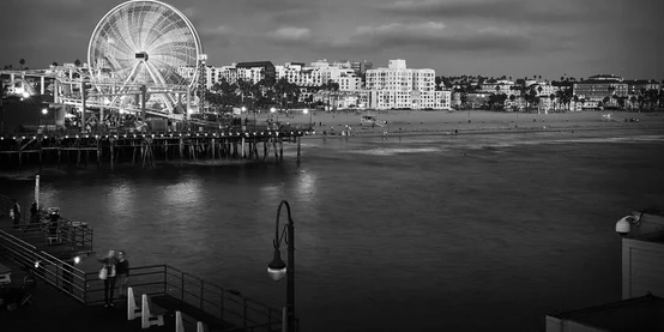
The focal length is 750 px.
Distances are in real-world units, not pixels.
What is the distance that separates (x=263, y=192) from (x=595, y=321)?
40.4m

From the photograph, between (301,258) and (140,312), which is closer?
(140,312)

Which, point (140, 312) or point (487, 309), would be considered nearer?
point (140, 312)

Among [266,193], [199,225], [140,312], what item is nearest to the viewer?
[140,312]

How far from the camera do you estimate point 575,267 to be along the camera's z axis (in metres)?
28.0

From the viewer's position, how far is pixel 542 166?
75.6 metres

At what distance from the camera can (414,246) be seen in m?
32.7

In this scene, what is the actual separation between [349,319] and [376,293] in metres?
2.94

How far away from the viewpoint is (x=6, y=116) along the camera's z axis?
76.8 metres

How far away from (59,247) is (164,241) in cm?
1244

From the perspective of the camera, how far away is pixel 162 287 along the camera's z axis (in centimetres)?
2390

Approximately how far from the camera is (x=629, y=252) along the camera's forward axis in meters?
15.6

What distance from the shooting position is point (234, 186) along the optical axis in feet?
181

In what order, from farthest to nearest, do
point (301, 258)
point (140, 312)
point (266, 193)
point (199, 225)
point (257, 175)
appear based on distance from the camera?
point (257, 175) > point (266, 193) > point (199, 225) > point (301, 258) > point (140, 312)

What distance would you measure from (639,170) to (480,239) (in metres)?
43.0

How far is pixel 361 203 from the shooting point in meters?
47.2

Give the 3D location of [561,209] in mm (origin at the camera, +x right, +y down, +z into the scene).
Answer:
(13596, 2557, 44738)

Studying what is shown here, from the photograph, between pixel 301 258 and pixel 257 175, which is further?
pixel 257 175

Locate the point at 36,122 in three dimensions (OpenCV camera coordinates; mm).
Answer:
(-31225, -4559, 79112)

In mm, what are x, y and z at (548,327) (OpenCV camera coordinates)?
(3653, 2733, 12749)

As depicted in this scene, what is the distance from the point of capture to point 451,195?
168 ft

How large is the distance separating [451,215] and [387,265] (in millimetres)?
14406

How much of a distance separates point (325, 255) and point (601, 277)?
10.5 m
